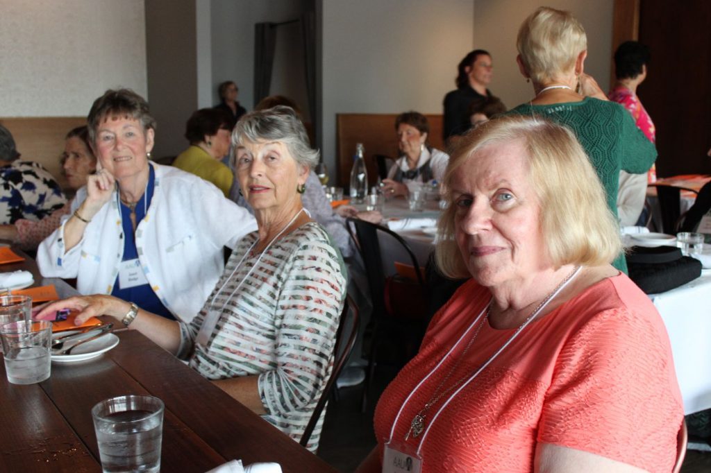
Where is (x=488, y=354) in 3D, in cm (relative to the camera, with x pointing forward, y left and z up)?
(122, -23, -20)

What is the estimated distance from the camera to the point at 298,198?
2.01 meters

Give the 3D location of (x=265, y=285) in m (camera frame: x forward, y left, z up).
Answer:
(1.77, 0.22, -0.12)

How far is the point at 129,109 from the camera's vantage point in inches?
104

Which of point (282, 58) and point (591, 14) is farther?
point (282, 58)

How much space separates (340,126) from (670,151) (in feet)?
12.2

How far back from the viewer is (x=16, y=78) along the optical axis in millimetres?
7555

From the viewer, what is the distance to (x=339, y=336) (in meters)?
1.72

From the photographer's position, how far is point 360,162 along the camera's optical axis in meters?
4.93

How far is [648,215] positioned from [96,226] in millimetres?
3296

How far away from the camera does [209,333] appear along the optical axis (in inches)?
77.2

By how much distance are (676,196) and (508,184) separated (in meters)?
3.76

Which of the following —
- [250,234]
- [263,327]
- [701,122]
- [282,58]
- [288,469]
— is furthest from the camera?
[282,58]

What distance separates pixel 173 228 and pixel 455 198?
60.8 inches

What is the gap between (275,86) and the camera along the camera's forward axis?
11430 mm

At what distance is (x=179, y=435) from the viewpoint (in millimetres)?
1194

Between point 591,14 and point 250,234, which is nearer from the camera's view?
point 250,234

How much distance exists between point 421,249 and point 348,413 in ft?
2.73

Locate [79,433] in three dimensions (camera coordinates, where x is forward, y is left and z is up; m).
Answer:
(1.21, 0.47, -0.33)

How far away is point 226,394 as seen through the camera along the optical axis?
1.36m

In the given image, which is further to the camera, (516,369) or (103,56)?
(103,56)

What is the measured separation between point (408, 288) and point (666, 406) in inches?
87.9

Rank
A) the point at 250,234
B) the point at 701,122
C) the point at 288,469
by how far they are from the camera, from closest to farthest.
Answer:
the point at 288,469 < the point at 250,234 < the point at 701,122
